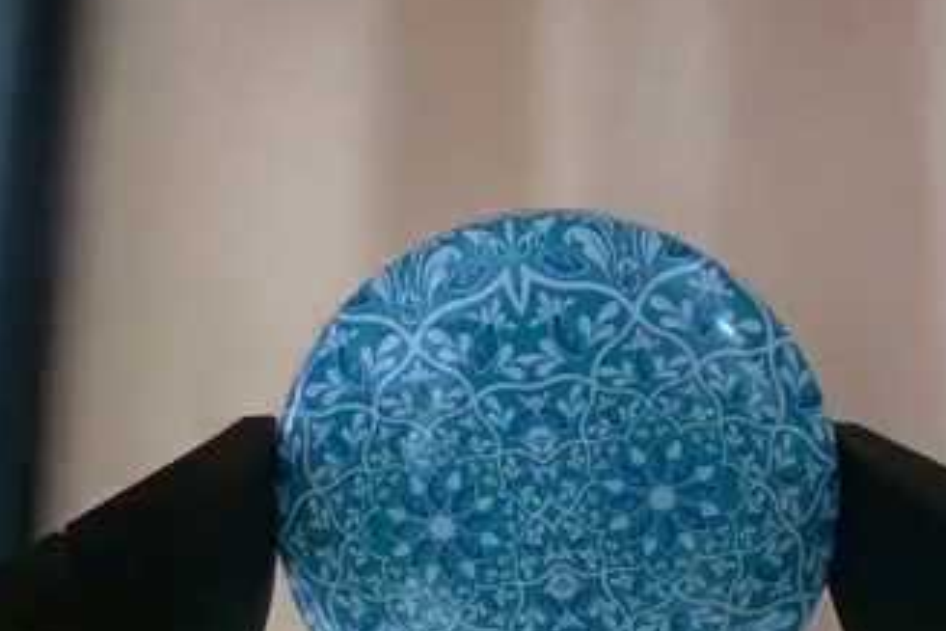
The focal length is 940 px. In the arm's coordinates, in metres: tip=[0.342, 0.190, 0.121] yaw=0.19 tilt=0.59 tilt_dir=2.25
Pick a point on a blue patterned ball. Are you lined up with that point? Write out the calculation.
Blue patterned ball: pixel (556, 490)
Spot straight below the gripper: (546, 462)
Error right in the picture ~ 0.005 m
Error up in the picture ~ -0.003 m
Picture right, in the arm's axes = (cos(yaw), sin(yaw)) = (cos(0.19), sin(0.19)) = (0.982, 0.189)
Picture up, in the arm's axes = (-sin(yaw), cos(yaw)) = (-0.189, 0.982)
Move = error right * picture right + error up * picture up = 0.005 * (0.982, 0.189) + (-0.003) * (-0.189, 0.982) = (0.005, -0.002) m
New position = tip + move = (0.342, 0.190) + (0.005, -0.002) = (0.347, 0.188) m
Distance to move = sqrt(0.005**2 + (-0.002)**2) = 0.005 m
Lined up (within 0.02 m)? 0.005 < 0.02, so yes
